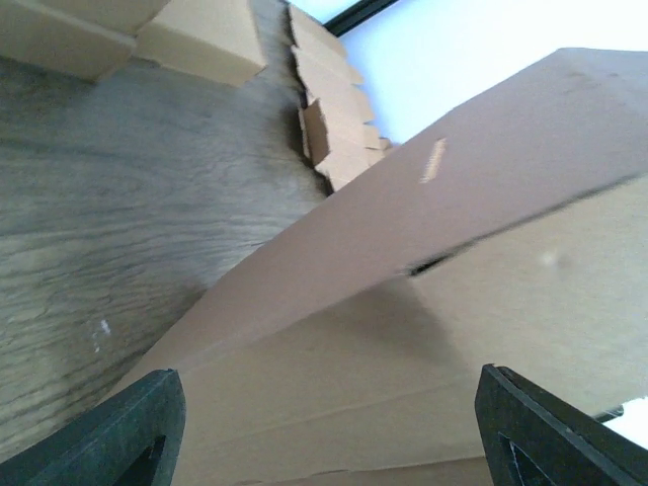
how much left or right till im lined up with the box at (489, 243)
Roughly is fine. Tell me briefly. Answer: Probably 4cm right.
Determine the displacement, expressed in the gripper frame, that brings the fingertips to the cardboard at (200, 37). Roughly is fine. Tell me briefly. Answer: Looks like 13cm left, 10cm up and 38cm forward.
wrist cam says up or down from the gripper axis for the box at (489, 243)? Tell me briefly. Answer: In the picture, up.
